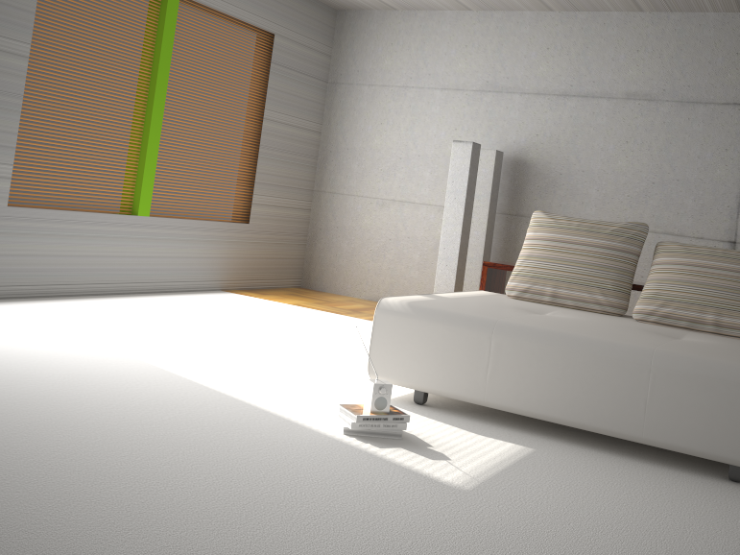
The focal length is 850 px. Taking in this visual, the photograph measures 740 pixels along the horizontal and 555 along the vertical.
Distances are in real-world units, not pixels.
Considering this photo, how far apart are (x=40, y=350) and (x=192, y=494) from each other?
2216 millimetres

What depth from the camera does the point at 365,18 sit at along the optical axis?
30.0 feet

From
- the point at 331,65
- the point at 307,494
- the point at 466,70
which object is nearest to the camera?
the point at 307,494

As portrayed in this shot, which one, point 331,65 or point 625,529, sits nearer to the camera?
point 625,529

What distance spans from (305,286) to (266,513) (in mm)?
6794

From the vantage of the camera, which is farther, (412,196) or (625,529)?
(412,196)

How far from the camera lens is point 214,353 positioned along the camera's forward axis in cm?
521

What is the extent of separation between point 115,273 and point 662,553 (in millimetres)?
5352

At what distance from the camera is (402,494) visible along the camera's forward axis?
3.11 m

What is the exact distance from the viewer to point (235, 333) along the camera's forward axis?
19.7 ft

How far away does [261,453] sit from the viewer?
11.1 ft

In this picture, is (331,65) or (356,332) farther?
(331,65)

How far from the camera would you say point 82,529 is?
250 centimetres

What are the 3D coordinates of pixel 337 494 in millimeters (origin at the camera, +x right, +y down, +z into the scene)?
(-110, 738, 3032)

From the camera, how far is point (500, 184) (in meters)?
8.40

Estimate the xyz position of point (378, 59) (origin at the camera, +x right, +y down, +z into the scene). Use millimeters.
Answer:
(91, -2375, 9060)

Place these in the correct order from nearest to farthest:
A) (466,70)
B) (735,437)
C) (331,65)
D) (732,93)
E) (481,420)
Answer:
1. (735,437)
2. (481,420)
3. (732,93)
4. (466,70)
5. (331,65)

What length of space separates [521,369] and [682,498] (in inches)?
38.4

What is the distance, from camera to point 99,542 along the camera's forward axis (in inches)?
95.8

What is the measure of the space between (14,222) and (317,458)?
12.5 ft

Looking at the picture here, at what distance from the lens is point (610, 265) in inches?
209

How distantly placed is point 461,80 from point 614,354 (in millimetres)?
5224

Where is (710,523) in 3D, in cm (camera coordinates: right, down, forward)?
(125, 90, 319)
